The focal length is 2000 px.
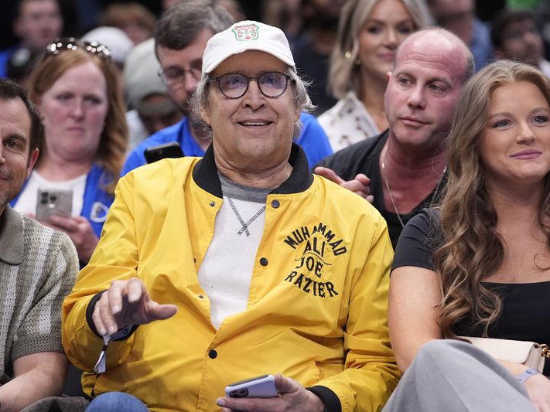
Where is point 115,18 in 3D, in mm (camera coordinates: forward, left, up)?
(15387, 1228, 1443)

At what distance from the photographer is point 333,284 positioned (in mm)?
6601

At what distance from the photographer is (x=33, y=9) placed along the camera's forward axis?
601 inches

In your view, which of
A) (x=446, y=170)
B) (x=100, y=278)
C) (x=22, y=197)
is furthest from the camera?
(x=22, y=197)

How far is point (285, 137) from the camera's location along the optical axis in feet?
22.8

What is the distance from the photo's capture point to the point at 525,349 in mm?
6232

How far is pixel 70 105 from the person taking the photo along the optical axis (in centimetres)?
981

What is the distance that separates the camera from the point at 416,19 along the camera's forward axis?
34.1 ft

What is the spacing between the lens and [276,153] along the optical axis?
6.94 meters

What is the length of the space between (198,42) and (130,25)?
597 cm

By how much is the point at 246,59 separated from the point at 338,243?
2.40 feet

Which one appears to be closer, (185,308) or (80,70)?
(185,308)

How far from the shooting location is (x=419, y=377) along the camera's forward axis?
560 cm

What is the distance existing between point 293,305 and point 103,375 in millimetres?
666

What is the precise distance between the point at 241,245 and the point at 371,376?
2.13ft

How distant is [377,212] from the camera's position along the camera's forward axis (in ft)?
23.0

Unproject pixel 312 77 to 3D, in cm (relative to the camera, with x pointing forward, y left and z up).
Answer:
(1219, -23, 78)

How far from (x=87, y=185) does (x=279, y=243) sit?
318 cm

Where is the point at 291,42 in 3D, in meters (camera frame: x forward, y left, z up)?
(14.72, -0.12, 1.21)

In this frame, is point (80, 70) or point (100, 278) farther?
point (80, 70)

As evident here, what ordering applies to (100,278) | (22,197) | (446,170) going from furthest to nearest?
(22,197)
(446,170)
(100,278)

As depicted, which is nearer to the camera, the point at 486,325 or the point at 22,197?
the point at 486,325

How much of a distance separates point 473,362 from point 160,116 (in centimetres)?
592
